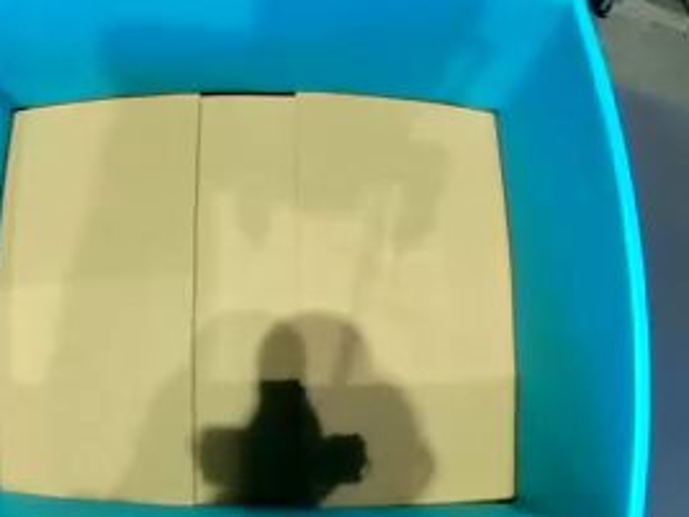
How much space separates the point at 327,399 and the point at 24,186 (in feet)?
0.846

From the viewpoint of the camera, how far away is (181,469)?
0.308 meters

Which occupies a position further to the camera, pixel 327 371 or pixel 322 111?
pixel 322 111

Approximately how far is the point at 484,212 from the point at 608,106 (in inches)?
5.35

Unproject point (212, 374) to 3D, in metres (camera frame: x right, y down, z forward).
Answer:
(-0.082, 0.071, 0.324)

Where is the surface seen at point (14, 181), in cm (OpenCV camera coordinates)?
(-22.9, -6.7, 33.5)

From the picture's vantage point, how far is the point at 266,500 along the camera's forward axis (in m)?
0.311

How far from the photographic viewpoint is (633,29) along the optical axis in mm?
1452

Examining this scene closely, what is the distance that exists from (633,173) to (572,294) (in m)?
0.193

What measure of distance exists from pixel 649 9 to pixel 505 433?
1.795 metres

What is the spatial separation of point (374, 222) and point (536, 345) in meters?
0.130

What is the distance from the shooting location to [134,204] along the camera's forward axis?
1.121 feet

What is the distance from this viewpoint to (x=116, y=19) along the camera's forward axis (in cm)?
27.5

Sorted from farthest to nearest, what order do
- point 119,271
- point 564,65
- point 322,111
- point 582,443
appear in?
point 322,111 > point 119,271 > point 564,65 > point 582,443

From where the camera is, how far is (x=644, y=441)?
0.212 meters

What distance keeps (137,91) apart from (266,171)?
0.110 m

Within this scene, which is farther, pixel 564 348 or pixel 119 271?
pixel 119 271

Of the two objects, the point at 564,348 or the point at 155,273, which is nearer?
the point at 564,348

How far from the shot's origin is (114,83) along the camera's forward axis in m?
0.341

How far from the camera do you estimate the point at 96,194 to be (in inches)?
13.39

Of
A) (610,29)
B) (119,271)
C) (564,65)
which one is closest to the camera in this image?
(564,65)

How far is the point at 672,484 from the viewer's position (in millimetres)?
353

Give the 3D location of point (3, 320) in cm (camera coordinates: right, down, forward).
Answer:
(-22.8, 3.2, 31.4)
